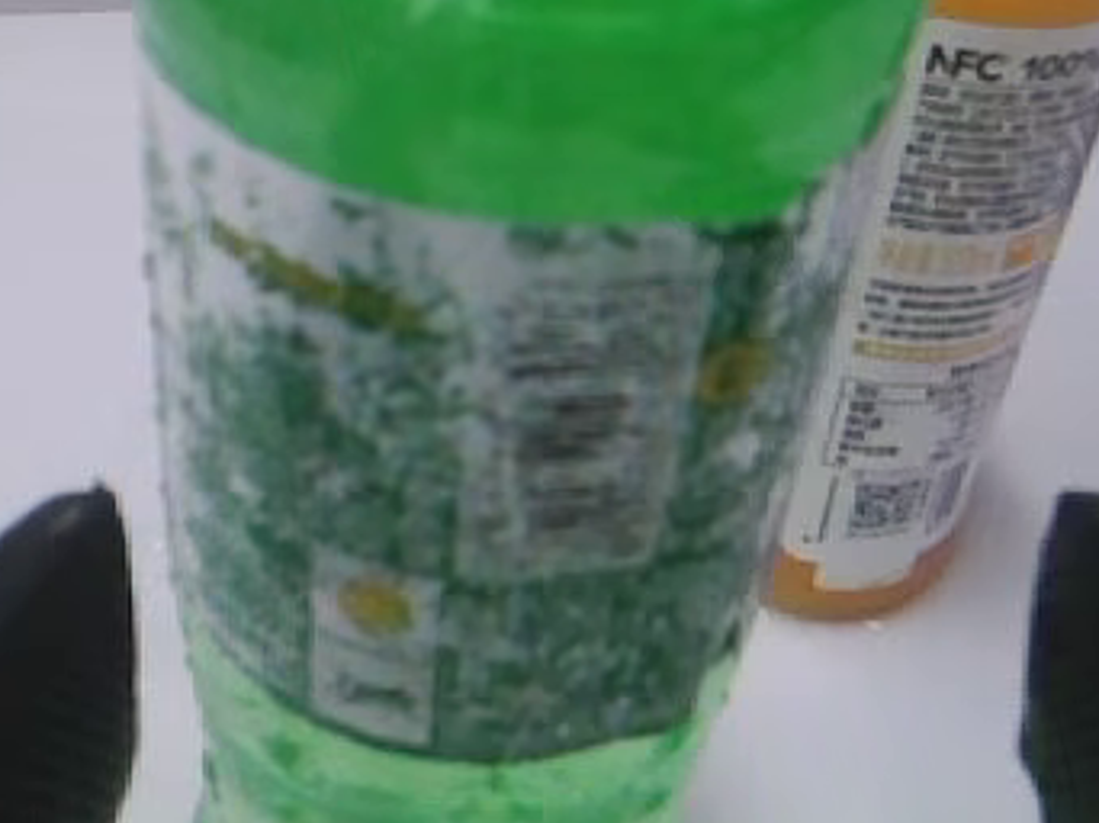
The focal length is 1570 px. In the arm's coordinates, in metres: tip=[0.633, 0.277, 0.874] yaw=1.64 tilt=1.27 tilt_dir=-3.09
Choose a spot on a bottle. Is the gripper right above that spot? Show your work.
Bottle: pixel (515, 271)
Spot straight below the gripper: (581, 613)
Error right in the picture ≈ -0.008 m
Error up in the picture ≈ 0.004 m
Picture right, in the arm's axes = (cos(yaw), sin(yaw)) = (cos(1.64), sin(1.64)) = (-0.069, 0.998)
Picture up, in the arm's axes = (-sin(yaw), cos(yaw)) = (-0.998, -0.069)
Move = error right × picture right + error up × picture up = -0.008 × (-0.069, 0.998) + 0.004 × (-0.998, -0.069) = (-0.003, -0.008) m
New position = tip + move = (0.633, 0.277) + (-0.003, -0.008) = (0.630, 0.269) m
Distance to move = √((-0.003)² + (-0.008)²) = 0.009 m
Lined up (within 0.02 m)? 0.009 < 0.02, so yes
